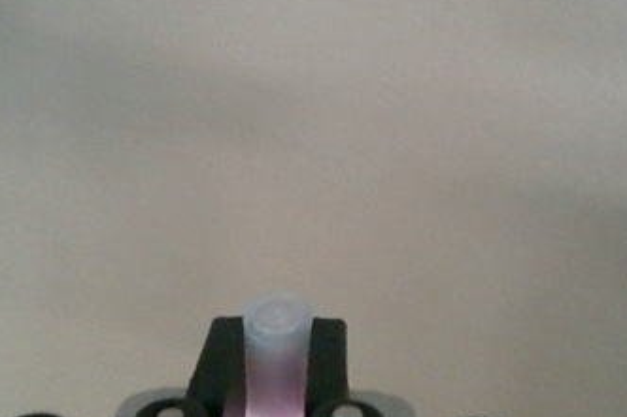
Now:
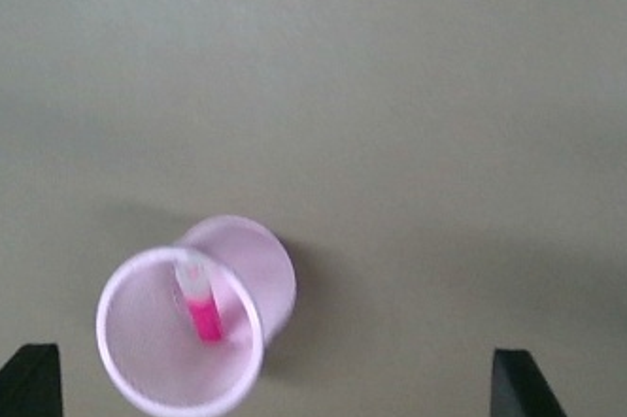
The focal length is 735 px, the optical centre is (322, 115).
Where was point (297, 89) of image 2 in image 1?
out of view
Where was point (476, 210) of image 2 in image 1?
out of view
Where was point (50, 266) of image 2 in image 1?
out of view
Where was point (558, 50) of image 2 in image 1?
out of view
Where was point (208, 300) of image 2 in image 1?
out of view
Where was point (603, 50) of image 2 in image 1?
out of view
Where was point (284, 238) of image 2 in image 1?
out of view
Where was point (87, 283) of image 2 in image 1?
out of view
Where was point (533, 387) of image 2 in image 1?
on the gripper
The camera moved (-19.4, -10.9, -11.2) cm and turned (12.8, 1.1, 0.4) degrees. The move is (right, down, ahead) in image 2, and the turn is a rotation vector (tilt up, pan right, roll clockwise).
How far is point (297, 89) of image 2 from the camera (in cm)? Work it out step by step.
In image 1: out of view, so can't triangulate
Depth ≈ 45.3 cm
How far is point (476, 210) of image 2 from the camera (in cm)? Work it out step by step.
In image 1: out of view, so can't triangulate
Depth ≈ 44.0 cm
